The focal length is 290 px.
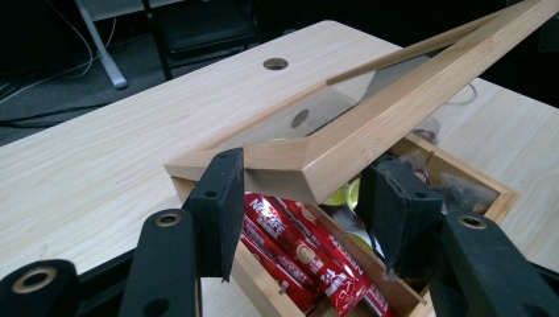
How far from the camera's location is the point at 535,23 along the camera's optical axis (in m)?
0.176

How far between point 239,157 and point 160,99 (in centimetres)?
44.5

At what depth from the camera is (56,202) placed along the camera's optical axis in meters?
0.341

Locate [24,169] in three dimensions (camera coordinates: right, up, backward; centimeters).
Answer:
(-33.9, -1.6, -37.8)

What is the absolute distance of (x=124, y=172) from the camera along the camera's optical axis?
373 mm

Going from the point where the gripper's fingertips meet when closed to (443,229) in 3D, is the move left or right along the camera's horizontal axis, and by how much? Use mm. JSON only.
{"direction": "right", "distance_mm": 26}

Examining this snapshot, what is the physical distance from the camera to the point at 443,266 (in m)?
0.064

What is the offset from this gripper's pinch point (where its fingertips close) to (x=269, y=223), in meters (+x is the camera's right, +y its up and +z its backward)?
(-0.018, -0.046, -0.118)

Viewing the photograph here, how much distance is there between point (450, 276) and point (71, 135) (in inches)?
19.91

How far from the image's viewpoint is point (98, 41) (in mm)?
1743

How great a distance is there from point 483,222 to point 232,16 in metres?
1.379

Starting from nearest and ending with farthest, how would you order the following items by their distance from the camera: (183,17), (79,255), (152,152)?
1. (79,255)
2. (152,152)
3. (183,17)

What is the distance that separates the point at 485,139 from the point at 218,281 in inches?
16.29

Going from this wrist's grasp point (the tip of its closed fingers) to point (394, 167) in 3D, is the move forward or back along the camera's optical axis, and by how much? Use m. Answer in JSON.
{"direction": "back", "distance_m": 0.032}

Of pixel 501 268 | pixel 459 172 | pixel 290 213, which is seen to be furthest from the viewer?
pixel 459 172

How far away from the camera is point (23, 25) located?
1360 mm

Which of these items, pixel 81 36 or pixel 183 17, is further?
pixel 81 36

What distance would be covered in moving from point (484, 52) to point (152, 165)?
14.52 inches

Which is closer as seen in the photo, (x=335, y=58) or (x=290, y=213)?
(x=290, y=213)

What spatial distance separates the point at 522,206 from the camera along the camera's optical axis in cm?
33.5

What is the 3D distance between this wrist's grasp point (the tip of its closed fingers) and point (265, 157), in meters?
0.018

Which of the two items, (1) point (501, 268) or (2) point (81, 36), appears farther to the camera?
(2) point (81, 36)

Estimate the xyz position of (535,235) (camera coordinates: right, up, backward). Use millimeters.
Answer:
(281, -85, -309)

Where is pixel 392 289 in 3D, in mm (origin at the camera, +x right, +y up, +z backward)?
(83, -96, -207)

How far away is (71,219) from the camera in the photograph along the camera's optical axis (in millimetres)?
324

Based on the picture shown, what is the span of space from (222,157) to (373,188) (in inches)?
1.92

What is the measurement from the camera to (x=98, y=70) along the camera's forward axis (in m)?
1.820
